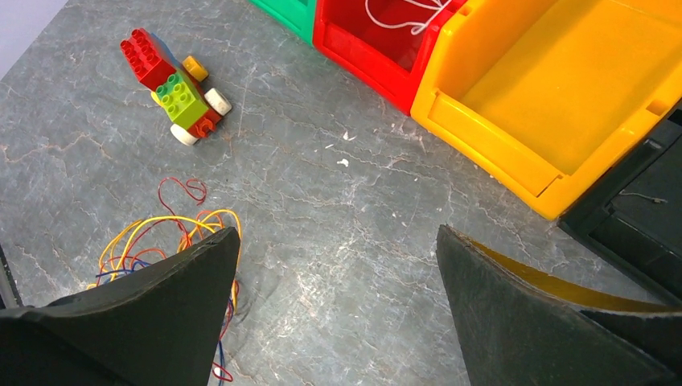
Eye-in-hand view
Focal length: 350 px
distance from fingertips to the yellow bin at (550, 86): 216mm
